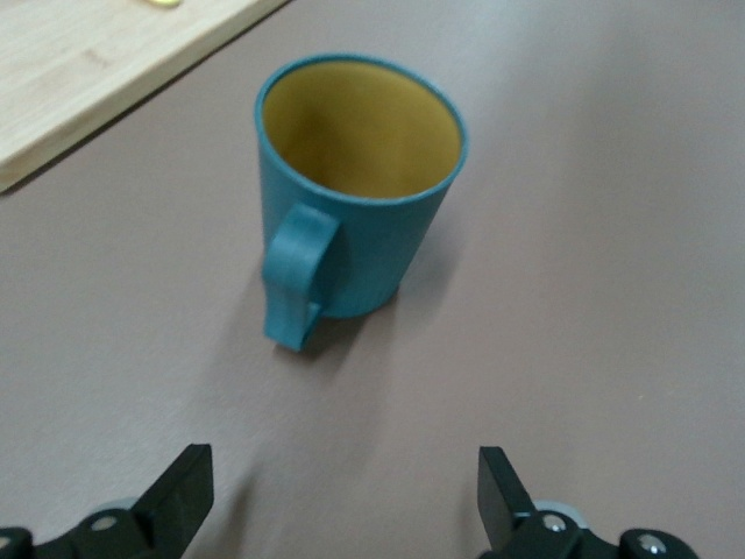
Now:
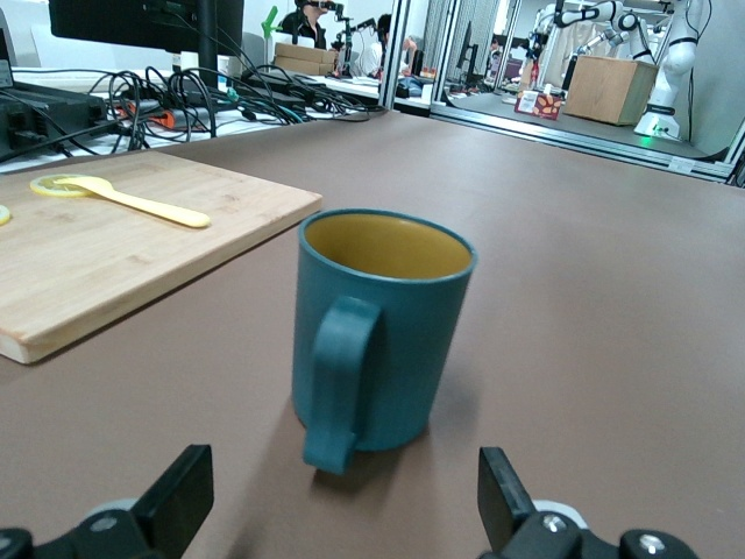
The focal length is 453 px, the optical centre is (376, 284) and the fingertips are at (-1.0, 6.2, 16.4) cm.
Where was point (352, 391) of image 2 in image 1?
[303, 302]
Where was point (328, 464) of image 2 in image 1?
[287, 343]
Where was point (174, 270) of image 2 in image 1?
[140, 76]
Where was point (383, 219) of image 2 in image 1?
[365, 74]
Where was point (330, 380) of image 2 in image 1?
[280, 292]
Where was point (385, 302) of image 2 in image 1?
[346, 217]
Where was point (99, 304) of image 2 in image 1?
[58, 126]
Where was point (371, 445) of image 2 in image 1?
[336, 313]
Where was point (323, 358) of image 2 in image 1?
[272, 275]
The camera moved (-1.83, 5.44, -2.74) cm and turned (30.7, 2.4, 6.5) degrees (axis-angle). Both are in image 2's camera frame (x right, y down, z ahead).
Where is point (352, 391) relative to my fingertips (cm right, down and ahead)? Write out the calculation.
Match in image 1: (303, 302)
Lens distortion: small
With the camera's turn undone = (303, 302) rotated by (-30.7, -2.4, -6.5) degrees = (285, 591)
Shift in y = 591 − 391 = 200 px
Pixels from centre = 591 − 284 = 307 px
Depth = (focal length × move down − pixels from centre × move ahead) ÷ shift = (453 × 5.44 − 307 × (-2.74)) ÷ 200 = (2464.32 − (-841.18)) ÷ 200 = 3305.5 ÷ 200 = 16.5 cm
Right of the camera = (x − centre x) × depth ÷ focal length = (352 − 376) × 16.5 ÷ 453 = -0.9 cm
Down from the camera = (y − centre y) × depth ÷ focal length = (391 − 284) × 16.5 ÷ 453 = 3.9 cm
Offset = (right, down, depth) − fingertips = (-0.9, 3.9, 16.5) − (-1.0, 6.2, 16.4) = (0.1, -2.3, 0.1) cm
Between the fingers? no
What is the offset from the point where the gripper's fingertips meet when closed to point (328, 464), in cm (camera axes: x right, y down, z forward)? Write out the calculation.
Match in image 1: (287, 343)
Lens distortion: small
With the camera's turn undone = (287, 343) rotated by (-30.7, -2.4, -6.5) degrees = (266, 657)
Shift in y = 657 − 464 = 193 px
Pixels from centre = 657 − 284 = 373 px
Depth = (focal length × move down − pixels from centre × move ahead) ÷ shift = (453 × 5.44 − 373 × (-2.74)) ÷ 193 = (2464.32 − (-1022.02)) ÷ 193 = 3486.34 ÷ 193 = 18.1 cm
Right of the camera = (x − centre x) × depth ÷ focal length = (328 − 376) × 18.1 ÷ 453 = -1.9 cm
Down from the camera = (y − centre y) × depth ÷ focal length = (464 − 284) × 18.1 ÷ 453 = 7.2 cm
Offset = (right, down, depth) − fingertips = (-1.9, 7.2, 18.1) − (-1.0, 6.2, 16.4) = (-0.9, 1.0, 1.7) cm
Between the fingers? maybe
